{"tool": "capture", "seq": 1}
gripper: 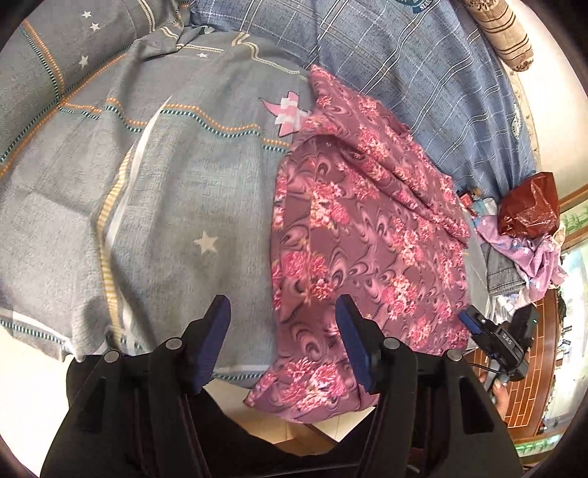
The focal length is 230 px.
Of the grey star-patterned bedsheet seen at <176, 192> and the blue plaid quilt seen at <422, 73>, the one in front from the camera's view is the grey star-patterned bedsheet.
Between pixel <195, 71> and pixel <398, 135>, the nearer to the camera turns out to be pixel <195, 71>.
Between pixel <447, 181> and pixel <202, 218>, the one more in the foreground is pixel <202, 218>.
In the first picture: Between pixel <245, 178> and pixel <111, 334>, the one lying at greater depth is pixel <245, 178>.
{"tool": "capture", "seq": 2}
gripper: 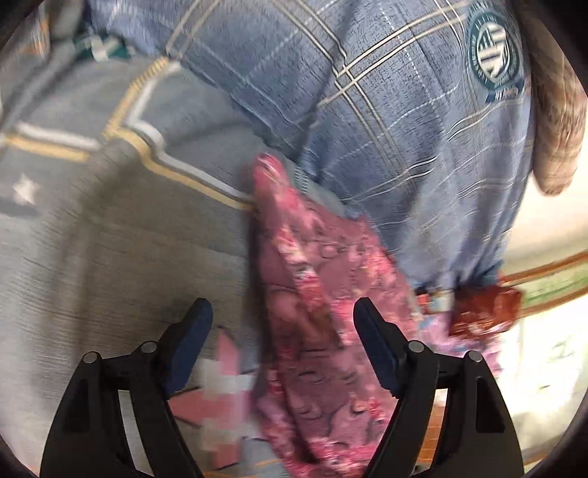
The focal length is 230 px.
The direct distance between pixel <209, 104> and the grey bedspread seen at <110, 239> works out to 12.8 cm.
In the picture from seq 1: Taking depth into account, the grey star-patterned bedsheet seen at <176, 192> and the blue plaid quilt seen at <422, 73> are 55.2 cm apart.
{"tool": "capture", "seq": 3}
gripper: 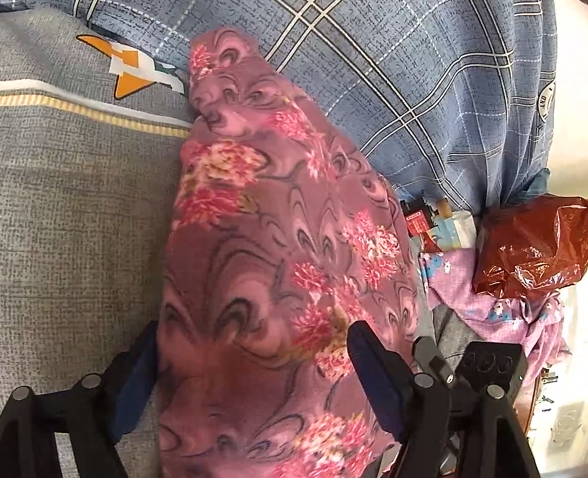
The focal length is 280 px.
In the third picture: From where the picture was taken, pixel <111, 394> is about 5.7 cm away.
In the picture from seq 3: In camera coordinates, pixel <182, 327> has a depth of 9.6 cm.
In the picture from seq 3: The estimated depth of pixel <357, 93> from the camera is 23.6 cm.
